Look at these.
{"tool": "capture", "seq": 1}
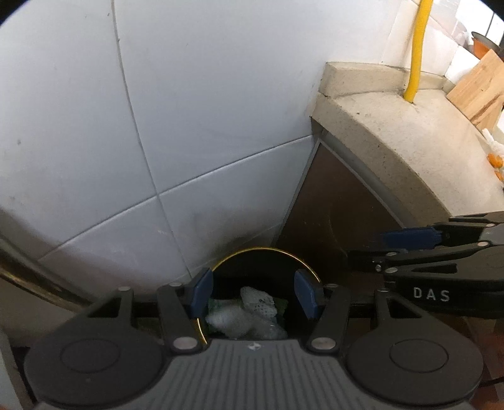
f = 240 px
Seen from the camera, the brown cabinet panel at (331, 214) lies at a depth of three hundred sixty-nine millimetres.
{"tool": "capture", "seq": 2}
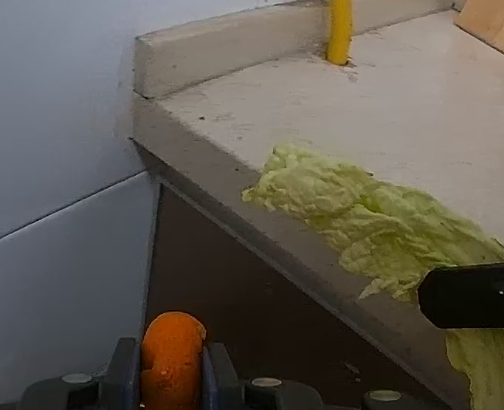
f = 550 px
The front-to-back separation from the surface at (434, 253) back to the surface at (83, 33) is one hundred thirty-seven millimetres.
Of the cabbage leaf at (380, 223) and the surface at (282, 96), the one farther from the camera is the surface at (282, 96).
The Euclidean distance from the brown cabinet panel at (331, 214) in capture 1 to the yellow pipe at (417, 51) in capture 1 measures three hundred eighteen millimetres.
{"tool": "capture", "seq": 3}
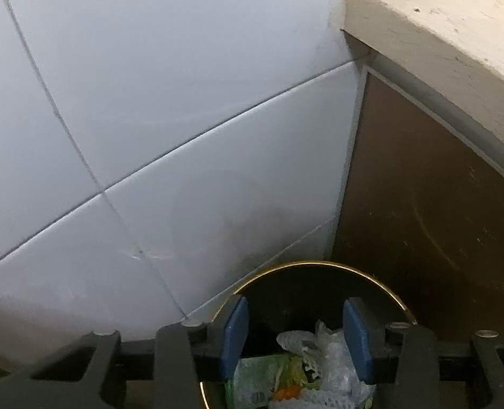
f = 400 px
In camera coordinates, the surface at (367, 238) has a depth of four hundred seventy millimetres.
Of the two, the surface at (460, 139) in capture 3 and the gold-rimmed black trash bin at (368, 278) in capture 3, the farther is the gold-rimmed black trash bin at (368, 278) in capture 3.
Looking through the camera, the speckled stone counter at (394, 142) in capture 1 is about two hundred eight millimetres away.
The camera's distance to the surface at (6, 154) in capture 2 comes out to three hundred eight millimetres.
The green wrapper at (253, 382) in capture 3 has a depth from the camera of four hundred fifty-seven millimetres.
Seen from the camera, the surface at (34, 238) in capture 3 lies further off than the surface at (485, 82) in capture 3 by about forty-four millimetres.
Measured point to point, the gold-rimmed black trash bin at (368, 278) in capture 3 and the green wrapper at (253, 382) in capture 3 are one hundred ninety-six millimetres apart.
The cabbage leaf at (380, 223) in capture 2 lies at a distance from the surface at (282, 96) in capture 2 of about two hundred forty-one millimetres.
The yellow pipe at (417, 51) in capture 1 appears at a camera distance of two hundred twenty-two millimetres.
